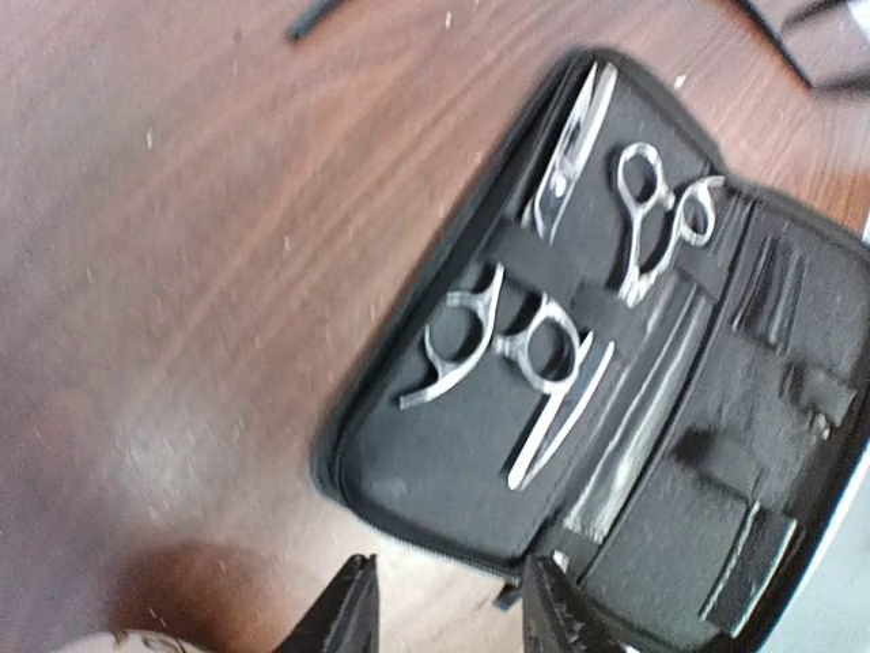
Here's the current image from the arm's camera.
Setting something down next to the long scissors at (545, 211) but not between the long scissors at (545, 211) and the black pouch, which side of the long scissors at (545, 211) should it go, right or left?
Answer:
left
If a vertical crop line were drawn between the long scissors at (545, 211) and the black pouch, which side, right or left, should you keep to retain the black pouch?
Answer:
right
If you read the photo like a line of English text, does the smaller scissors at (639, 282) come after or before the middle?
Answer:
after
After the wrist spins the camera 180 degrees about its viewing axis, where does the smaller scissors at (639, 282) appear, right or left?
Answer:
left
